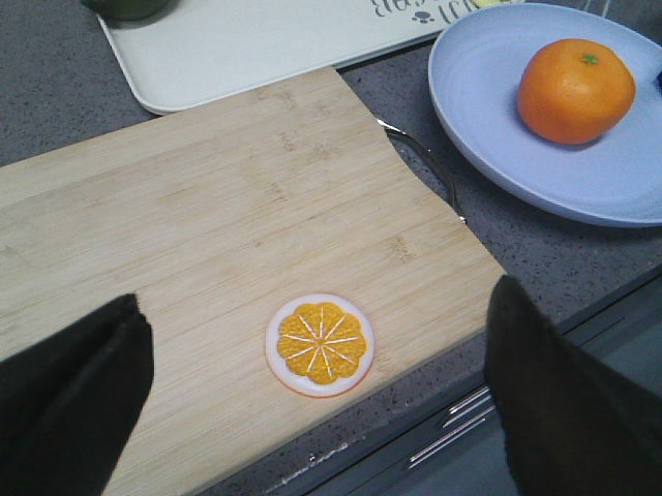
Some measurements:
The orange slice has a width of six centimetres.
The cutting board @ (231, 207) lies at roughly thirty-three centimetres from the camera.
